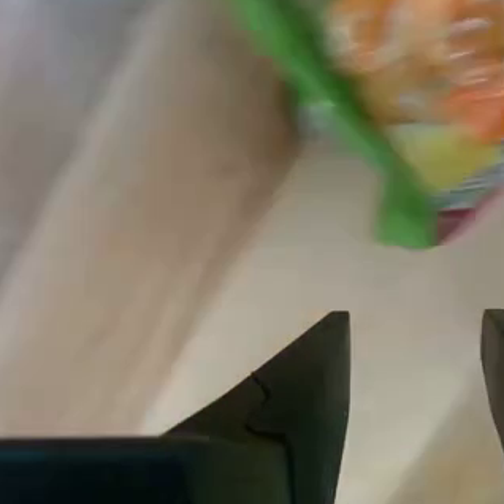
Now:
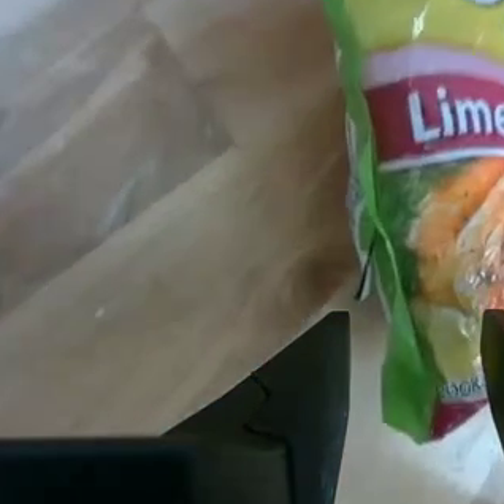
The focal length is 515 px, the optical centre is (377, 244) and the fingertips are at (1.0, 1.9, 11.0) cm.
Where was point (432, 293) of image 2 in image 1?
[381, 115]
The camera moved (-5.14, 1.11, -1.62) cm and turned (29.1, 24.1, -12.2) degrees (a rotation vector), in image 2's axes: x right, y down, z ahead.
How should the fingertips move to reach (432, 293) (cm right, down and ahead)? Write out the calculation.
Match in image 1: (381, 115)
Lens distortion: small
Corrected for the turn = (381, 115) rotated by (-29.1, -24.1, 12.2) degrees = (148, 363)
Shift in x = 148 − 432 = -284 px
Pixels from centre = 148 − 377 = -229 px
Depth = (focal length × move right − pixels from centre × move ahead) / shift = (515 × (-5.14) − (-229) × (-1.62)) / (-284) = (-2647.1 − 370.98) / (-284) = -3018.08 / (-284) = 10.6 cm
Right of the camera = (x − centre x) × depth / focal length = (432 − 377) × 10.6 / 515 = 1.1 cm
Down from the camera = (y − centre y) × depth / focal length = (293 − 244) × 10.6 / 515 = 1.0 cm
From the fingertips = (right, down, depth) − fingertips = (1.1, 1.0, 10.6) − (1.0, 1.9, 11.0) = (0.1, -0.9, -0.4) cm
If I closed now, would that point be between the fingertips? yes
